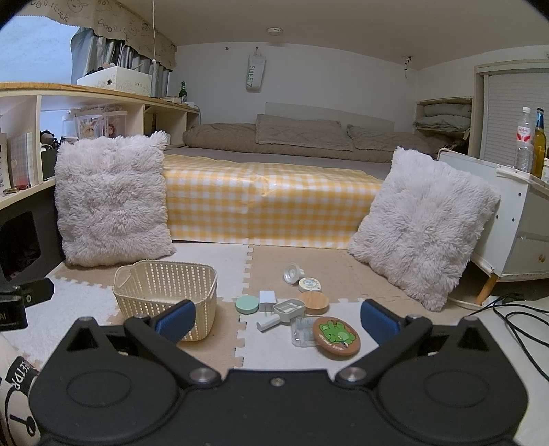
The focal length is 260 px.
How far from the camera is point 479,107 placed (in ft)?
3.867

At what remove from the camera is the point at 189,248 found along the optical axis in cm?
77.3

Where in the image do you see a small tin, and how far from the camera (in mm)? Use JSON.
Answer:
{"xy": [310, 284], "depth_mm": 604}

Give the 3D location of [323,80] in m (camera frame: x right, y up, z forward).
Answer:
(0.372, 1.352, 1.882)

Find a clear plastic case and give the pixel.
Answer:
(304, 331)

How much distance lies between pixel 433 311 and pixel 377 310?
0.568m

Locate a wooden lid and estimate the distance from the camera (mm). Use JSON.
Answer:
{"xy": [314, 302], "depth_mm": 540}

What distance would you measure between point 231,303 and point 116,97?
3.017 feet

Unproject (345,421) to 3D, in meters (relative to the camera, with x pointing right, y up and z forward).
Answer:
(0.013, -0.037, 0.041)

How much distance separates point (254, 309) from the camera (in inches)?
20.37

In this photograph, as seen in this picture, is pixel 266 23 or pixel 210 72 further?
pixel 210 72

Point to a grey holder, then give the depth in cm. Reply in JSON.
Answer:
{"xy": [290, 307], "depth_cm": 52.5}

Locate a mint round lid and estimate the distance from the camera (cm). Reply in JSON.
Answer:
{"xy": [247, 304], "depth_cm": 52.4}

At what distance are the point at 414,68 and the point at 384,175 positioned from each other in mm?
1260

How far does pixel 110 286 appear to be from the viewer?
537mm

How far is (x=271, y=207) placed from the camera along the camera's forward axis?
0.758 m

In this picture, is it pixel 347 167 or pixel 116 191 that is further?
pixel 347 167

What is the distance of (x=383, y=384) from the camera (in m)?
0.050

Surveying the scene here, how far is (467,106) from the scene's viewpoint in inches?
50.46

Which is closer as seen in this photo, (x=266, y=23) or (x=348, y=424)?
(x=348, y=424)

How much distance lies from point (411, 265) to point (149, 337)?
2.060 feet

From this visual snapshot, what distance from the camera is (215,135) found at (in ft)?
5.696

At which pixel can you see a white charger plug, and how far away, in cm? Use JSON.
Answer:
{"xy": [267, 300], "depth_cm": 52.6}
